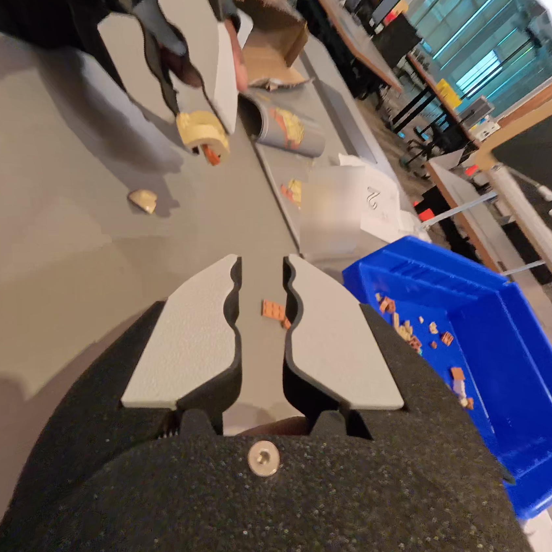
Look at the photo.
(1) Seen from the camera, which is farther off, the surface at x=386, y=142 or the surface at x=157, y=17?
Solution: The surface at x=386, y=142.
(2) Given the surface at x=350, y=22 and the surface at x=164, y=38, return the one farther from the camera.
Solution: The surface at x=350, y=22.
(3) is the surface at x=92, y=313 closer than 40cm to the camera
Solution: Yep.
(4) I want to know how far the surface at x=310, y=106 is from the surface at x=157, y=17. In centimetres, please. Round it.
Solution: 45cm.
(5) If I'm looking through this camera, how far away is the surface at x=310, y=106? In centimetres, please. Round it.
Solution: 55cm.
